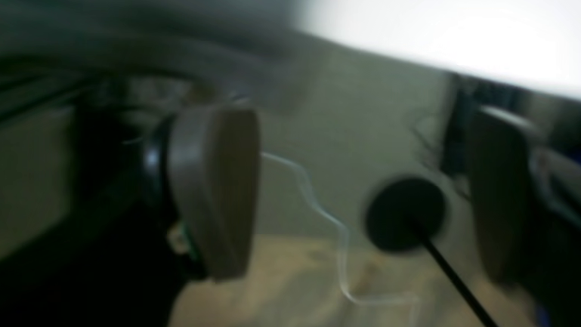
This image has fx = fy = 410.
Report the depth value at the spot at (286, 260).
100 centimeters
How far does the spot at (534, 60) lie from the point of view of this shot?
14 centimeters
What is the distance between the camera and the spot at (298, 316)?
107 centimeters
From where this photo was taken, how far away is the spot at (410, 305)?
110 centimeters
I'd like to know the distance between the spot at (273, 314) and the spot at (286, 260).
17 centimeters
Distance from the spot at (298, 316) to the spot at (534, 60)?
103 centimeters
